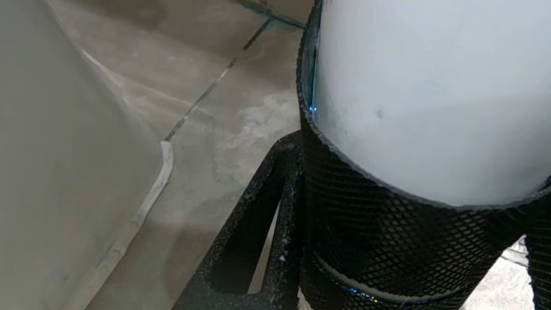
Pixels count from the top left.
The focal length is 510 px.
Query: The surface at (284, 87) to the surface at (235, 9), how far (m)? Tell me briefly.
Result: Straight line: 0.095 metres.
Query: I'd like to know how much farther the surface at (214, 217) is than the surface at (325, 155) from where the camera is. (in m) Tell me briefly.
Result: It's 0.215 metres farther away.
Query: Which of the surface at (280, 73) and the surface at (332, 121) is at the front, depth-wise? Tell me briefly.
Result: The surface at (332, 121) is the nearer one.
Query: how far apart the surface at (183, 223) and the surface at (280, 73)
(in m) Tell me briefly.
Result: Best guess: 0.140 metres.
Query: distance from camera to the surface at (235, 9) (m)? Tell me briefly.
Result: 0.423 metres from the camera.
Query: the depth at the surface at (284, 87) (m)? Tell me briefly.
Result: About 0.371 metres.
